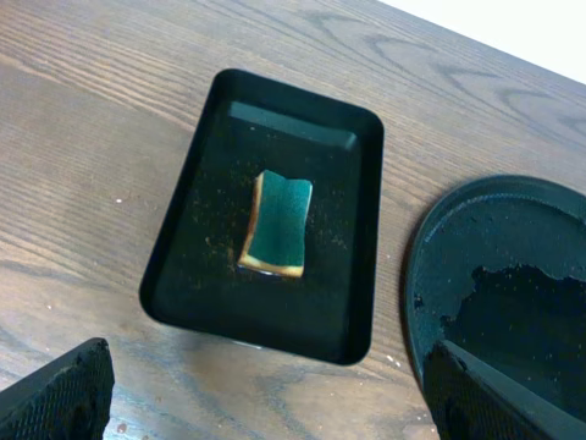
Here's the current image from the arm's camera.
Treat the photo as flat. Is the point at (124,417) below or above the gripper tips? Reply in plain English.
The point at (124,417) appears below the gripper tips in the photo.
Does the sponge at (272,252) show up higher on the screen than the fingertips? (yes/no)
Yes.
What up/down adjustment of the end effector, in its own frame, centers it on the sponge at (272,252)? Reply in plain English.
The up/down move of the end effector in its own frame that lines it up with the sponge at (272,252) is 10.3 centimetres down.
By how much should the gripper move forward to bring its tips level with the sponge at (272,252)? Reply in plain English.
Around 22.5 centimetres to go.
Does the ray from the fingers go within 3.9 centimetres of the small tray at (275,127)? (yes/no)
yes
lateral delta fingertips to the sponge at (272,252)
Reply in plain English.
0.3 centimetres right to line up with the sponge at (272,252).
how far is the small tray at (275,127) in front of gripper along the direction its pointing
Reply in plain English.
That'd be 36.5 centimetres.
